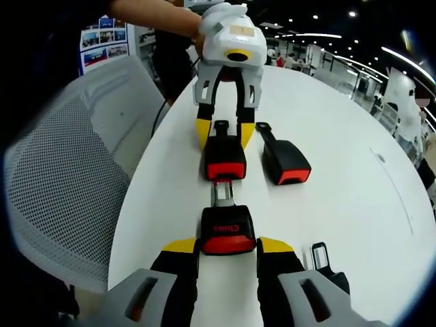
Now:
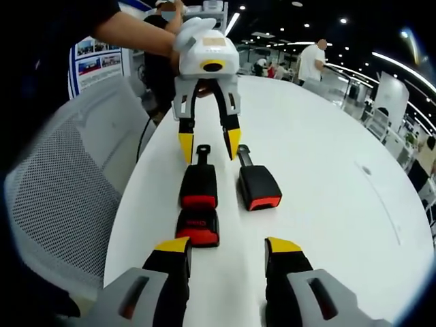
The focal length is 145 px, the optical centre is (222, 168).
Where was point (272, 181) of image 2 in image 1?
[300, 155]
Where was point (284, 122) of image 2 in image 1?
[300, 106]
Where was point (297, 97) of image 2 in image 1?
[311, 87]
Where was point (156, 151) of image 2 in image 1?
[172, 129]
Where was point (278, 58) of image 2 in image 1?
[286, 49]
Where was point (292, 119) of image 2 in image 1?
[308, 104]
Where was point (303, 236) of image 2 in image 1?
[331, 214]
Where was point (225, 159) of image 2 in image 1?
hidden
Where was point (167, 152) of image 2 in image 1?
[185, 130]
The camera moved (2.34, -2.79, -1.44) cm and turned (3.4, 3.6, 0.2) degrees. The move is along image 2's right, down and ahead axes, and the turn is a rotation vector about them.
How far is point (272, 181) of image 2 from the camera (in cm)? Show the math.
Same point in image 1: (300, 155)
Lens distortion: too large to triangulate
Estimated depth ≈ 20.4 cm
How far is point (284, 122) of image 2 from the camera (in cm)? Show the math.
Same point in image 1: (300, 106)
Lens distortion: too large to triangulate
Estimated depth ≈ 43.0 cm
